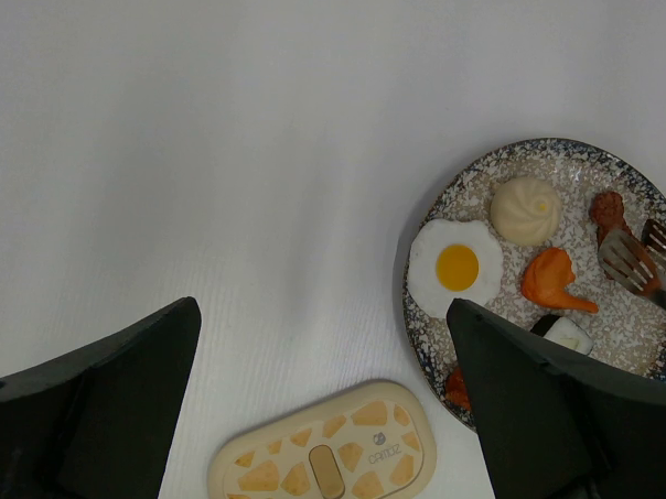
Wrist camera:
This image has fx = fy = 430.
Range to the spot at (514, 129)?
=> 395mm
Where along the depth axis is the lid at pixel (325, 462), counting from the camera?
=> 348mm
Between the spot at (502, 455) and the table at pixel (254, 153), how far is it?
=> 312mm
